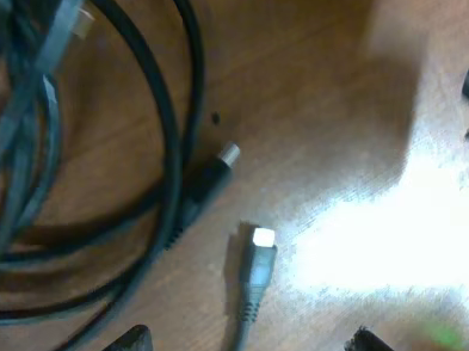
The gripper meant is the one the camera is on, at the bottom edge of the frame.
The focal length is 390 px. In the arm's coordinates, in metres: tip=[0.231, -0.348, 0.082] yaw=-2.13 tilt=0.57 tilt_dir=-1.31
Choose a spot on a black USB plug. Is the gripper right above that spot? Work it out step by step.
Black USB plug: at (207, 182)
Going straight down, the gripper lands at: (179, 275)
Gap right in the picture ≈ 0.010 m
Gap up in the picture ≈ 0.043 m
Picture right, in the arm's axes = (cos(yaw), sin(yaw)) = (cos(-2.13), sin(-2.13)) = (-0.531, -0.848)
Picture up, in the arm's axes = (-sin(yaw), cos(yaw)) = (0.848, -0.531)
Move = gap right × picture right + gap up × picture up = 0.010 × (-0.531, -0.848) + 0.043 × (0.848, -0.531) = (0.031, -0.031) m
Goal = tip + move = (0.231, -0.348) + (0.031, -0.031) = (0.262, -0.379) m
Distance to move = √(0.031² + (-0.031)²) = 0.044 m
Lined up (within 0.02 m)? 0.044 ≥ 0.02, so no
